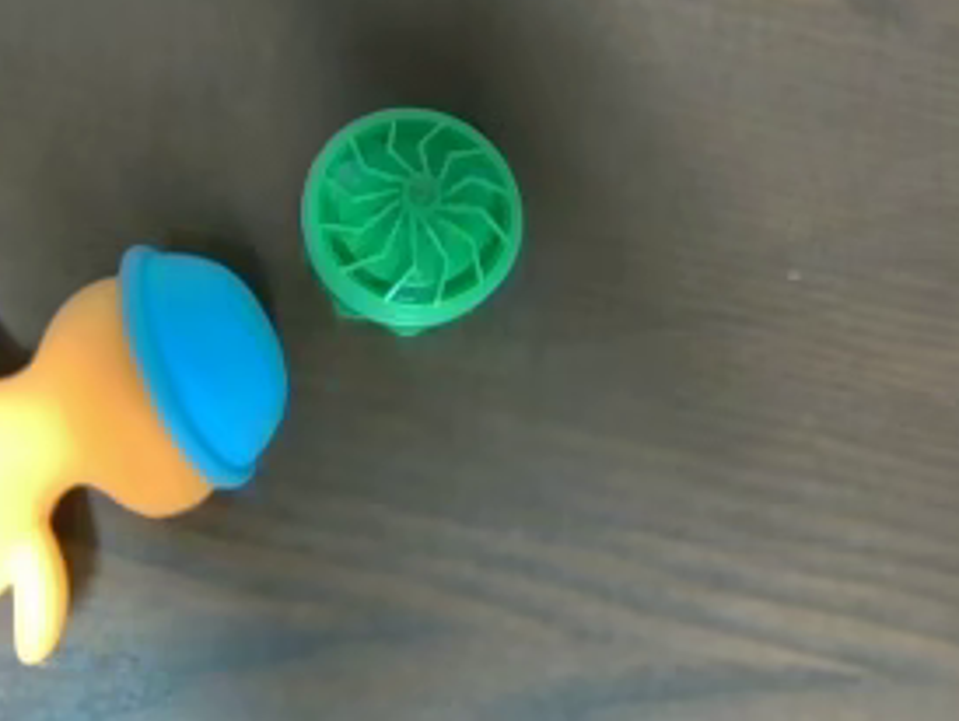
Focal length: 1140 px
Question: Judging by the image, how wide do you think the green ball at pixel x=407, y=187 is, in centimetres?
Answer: Probably around 5.1 cm.

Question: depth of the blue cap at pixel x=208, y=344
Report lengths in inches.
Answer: Depth: 9.1 in.

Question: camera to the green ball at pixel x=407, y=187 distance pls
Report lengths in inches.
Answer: Around 10.4 in.

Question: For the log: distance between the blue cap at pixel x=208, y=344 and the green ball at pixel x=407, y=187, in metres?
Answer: ~0.061 m

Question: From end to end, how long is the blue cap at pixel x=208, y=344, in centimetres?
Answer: Maybe 4.6 cm.

